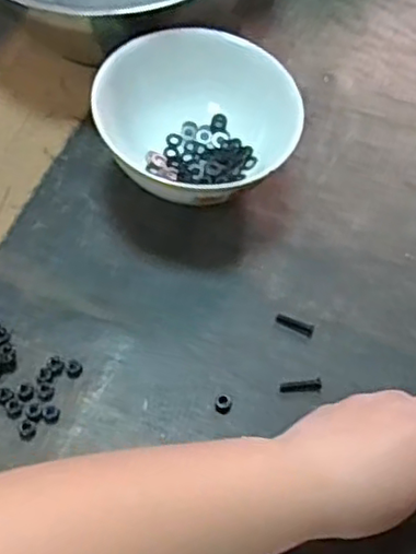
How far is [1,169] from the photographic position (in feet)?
1.674

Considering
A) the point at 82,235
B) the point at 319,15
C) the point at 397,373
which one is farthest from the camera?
the point at 319,15

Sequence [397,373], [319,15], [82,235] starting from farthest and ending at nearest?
[319,15]
[82,235]
[397,373]

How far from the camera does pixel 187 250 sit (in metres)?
0.476

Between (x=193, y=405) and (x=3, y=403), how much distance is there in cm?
11.5

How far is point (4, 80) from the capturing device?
1.856 ft

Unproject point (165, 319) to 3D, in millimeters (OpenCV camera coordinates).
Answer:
(-27, 29, 441)

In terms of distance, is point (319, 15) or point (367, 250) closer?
point (367, 250)

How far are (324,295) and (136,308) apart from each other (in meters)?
0.125

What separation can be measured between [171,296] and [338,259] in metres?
0.118

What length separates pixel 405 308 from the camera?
0.460m

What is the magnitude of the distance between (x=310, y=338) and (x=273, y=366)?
0.033m

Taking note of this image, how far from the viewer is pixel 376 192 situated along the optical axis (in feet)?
1.694

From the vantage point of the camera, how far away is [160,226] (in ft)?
1.591

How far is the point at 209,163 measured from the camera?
0.502 m

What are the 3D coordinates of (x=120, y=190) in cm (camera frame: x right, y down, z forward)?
(-6.3, -5.9, 50.0)

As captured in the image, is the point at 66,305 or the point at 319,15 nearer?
the point at 66,305

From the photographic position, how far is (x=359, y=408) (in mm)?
334

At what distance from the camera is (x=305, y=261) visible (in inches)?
18.82

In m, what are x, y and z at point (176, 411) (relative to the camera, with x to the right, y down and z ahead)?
(-0.019, 0.082, 0.405)

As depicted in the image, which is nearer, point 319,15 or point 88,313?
point 88,313

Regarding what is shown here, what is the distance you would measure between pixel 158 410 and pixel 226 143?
208 mm

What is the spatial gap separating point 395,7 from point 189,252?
12.31 inches
